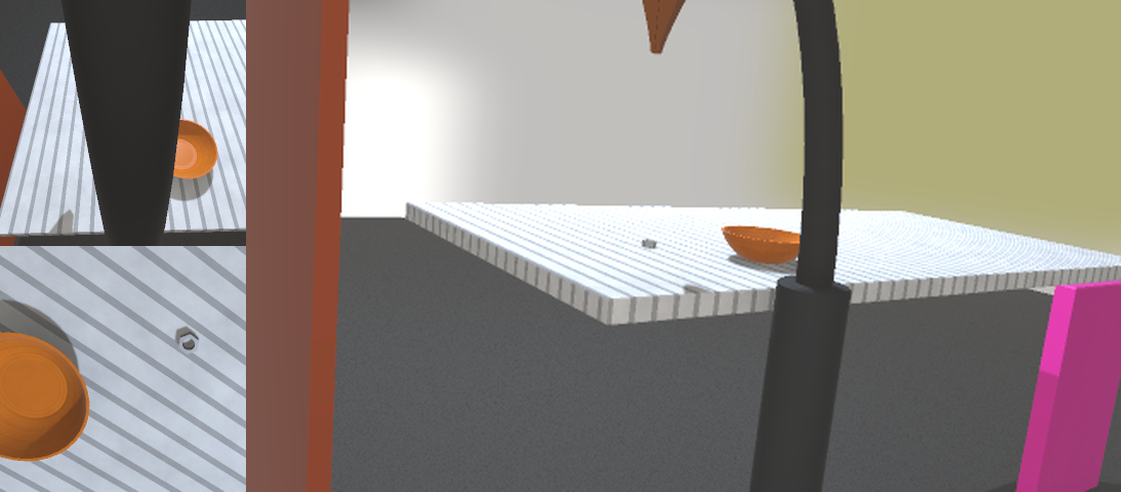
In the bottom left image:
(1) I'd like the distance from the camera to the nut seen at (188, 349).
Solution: 41.2 centimeters.
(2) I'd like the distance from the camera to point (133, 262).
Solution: 39.6 centimeters.
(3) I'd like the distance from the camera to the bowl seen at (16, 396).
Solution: 46.7 centimeters.
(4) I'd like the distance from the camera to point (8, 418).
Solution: 47.1 centimeters.
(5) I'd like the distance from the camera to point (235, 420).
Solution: 43.8 centimeters.
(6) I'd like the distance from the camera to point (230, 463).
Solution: 45.8 centimeters.
